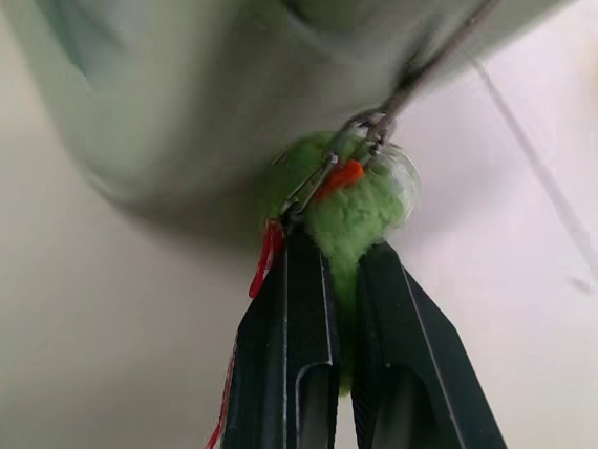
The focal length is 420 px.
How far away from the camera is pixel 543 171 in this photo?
0.20 meters

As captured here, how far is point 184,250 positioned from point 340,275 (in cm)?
3.9

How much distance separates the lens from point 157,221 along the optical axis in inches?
3.63

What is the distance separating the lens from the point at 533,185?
0.19 m

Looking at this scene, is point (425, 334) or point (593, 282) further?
point (593, 282)

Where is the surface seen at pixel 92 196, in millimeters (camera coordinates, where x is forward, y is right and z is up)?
(88, -45, 6)

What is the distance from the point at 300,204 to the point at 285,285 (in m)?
0.02

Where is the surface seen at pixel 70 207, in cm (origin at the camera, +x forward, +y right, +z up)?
(8.7, -4.9, 0.4)

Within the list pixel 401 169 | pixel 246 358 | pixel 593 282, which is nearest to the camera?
pixel 246 358

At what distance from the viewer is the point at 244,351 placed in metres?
0.06

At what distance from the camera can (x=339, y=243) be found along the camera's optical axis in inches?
3.02

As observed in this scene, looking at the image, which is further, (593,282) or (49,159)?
(593,282)

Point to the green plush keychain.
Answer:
(356,205)

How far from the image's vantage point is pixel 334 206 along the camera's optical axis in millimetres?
78

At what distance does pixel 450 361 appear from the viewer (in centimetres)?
6.4

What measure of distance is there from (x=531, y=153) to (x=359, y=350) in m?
0.17

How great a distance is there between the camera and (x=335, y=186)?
7.9 cm

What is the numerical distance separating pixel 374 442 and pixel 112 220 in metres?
0.07
